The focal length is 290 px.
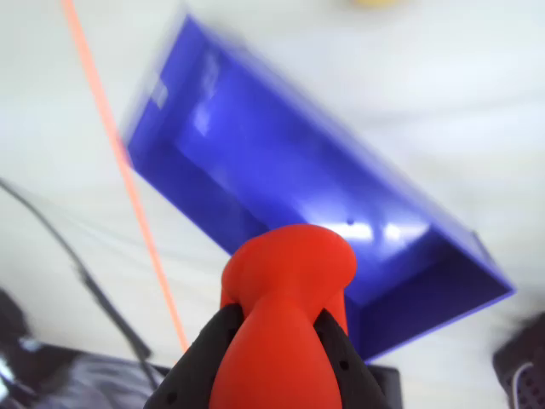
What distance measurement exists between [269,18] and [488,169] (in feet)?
0.573

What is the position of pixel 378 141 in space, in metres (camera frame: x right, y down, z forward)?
(0.089, -0.057, 0.204)

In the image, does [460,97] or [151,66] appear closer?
[460,97]

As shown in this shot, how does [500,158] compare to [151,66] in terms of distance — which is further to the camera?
[151,66]

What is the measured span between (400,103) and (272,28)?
0.101 metres

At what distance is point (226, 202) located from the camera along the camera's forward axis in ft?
0.824

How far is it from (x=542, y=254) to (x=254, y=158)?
0.207 metres

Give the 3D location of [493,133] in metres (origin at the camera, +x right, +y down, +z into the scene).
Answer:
(0.149, -0.055, 0.180)

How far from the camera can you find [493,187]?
0.187 meters

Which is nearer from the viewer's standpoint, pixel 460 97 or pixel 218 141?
pixel 460 97

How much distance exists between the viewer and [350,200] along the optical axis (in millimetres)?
222

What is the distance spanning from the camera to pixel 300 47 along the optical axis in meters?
0.204

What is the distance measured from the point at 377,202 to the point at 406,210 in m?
0.020

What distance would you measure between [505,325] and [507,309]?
0.043ft

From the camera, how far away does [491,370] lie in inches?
9.05

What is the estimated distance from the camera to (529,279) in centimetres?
19.8

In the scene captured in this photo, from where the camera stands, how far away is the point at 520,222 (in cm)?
18.7

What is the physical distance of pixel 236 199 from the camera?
25.7cm

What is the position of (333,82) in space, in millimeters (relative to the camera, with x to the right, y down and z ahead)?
(58, -97, 203)

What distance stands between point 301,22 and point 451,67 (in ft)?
0.324

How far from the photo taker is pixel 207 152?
255 millimetres
